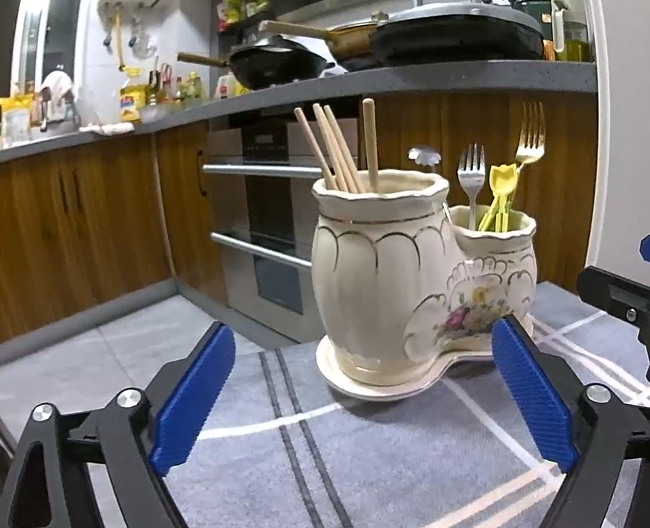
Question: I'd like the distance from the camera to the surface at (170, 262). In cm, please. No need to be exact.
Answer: 151 cm.

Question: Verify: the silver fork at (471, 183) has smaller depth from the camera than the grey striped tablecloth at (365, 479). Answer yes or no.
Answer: No.

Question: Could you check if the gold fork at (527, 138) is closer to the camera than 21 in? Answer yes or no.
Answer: Yes.

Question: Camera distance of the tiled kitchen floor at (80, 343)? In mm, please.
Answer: 1171 mm.

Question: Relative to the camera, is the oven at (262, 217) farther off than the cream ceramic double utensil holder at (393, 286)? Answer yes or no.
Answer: Yes.

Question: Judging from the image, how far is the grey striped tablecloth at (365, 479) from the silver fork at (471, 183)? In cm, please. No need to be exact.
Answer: 24 cm.

